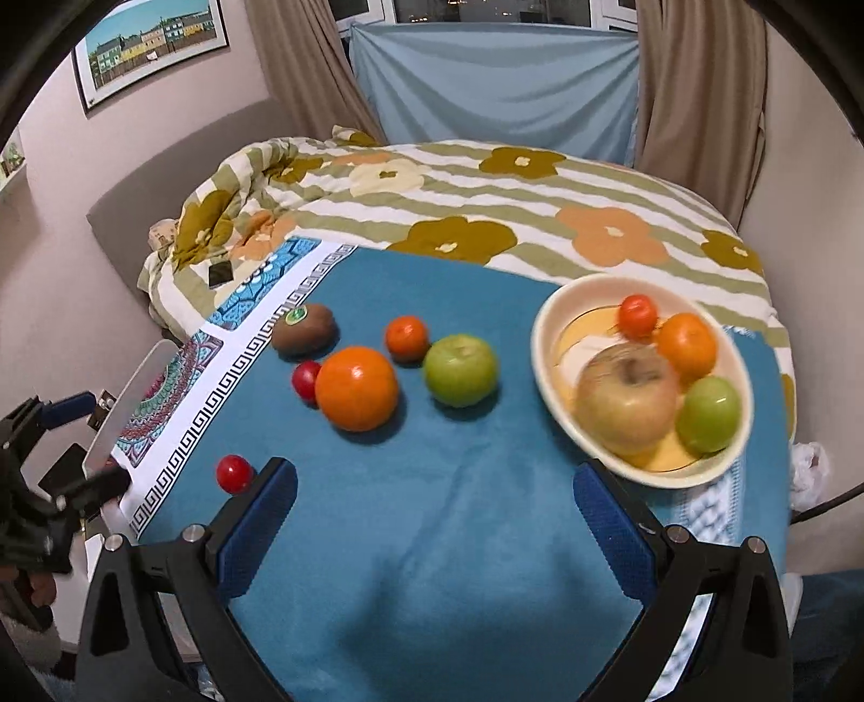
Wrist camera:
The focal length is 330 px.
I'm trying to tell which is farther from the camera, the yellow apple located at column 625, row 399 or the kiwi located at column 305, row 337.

kiwi

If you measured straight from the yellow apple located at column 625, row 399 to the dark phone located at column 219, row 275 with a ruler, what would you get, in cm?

97.1

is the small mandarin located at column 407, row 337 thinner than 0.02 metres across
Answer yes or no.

No

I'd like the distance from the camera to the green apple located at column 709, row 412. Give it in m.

0.165

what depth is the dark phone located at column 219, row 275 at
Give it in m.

0.766

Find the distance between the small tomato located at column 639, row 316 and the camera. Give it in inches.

9.4

